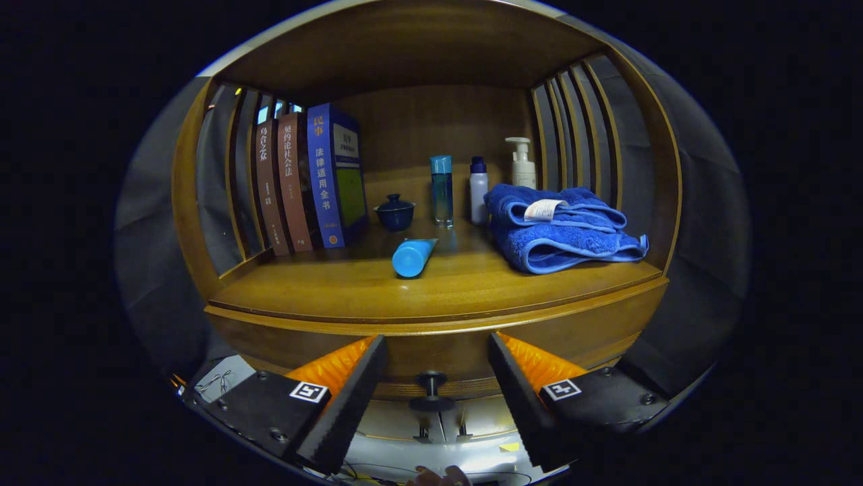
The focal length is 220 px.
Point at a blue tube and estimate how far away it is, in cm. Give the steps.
Location: (412, 256)
Edge pixels: (397, 249), (427, 262)
Size in the image = √((427 − 397)² + (262 − 249)²) = 33 px
Real size ≈ 3.4 cm
Depth = focal length × real size / size in the image = 220 × 3.4 / 33 = 22.7 cm
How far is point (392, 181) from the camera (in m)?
0.471
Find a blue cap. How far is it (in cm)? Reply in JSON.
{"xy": [478, 190], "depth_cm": 37.8}
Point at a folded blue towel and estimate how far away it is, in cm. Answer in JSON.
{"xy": [563, 229], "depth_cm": 20.1}
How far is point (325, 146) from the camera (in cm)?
27.0
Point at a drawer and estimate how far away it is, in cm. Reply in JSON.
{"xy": [445, 354], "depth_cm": 14.2}
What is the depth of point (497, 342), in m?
0.125
